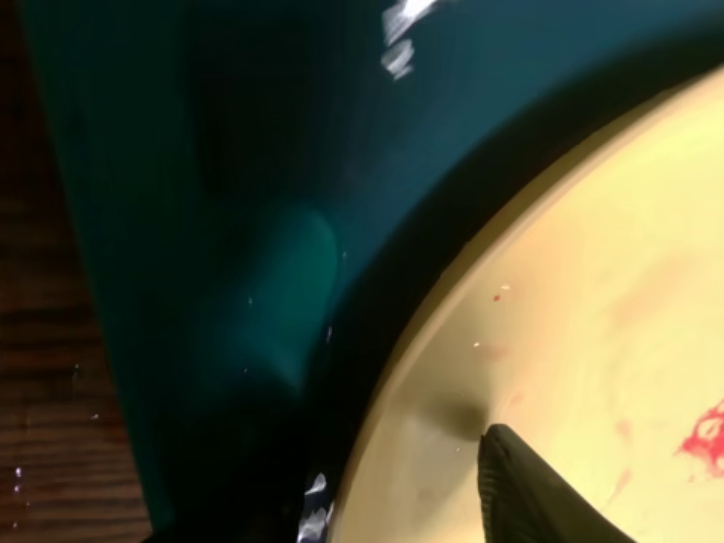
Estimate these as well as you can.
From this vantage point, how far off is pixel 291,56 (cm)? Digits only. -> 6.9
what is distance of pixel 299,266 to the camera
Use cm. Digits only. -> 8.1
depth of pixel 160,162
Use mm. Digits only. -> 72
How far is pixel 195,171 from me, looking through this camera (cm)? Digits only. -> 7.3
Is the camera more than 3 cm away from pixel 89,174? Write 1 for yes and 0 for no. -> 1
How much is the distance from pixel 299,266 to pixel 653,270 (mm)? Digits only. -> 66
